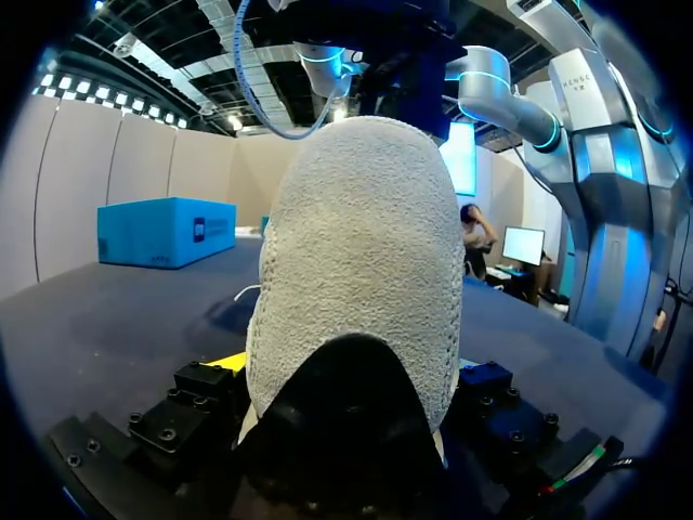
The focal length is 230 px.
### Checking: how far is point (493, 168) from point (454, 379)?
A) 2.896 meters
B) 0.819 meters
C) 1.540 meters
A

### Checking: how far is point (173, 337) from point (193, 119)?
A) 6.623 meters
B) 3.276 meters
A

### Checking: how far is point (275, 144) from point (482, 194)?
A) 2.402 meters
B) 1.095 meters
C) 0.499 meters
A

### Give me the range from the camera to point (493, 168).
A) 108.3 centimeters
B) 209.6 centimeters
B

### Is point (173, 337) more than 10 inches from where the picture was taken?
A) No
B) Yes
A

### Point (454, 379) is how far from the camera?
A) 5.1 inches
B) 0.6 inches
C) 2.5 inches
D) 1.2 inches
C

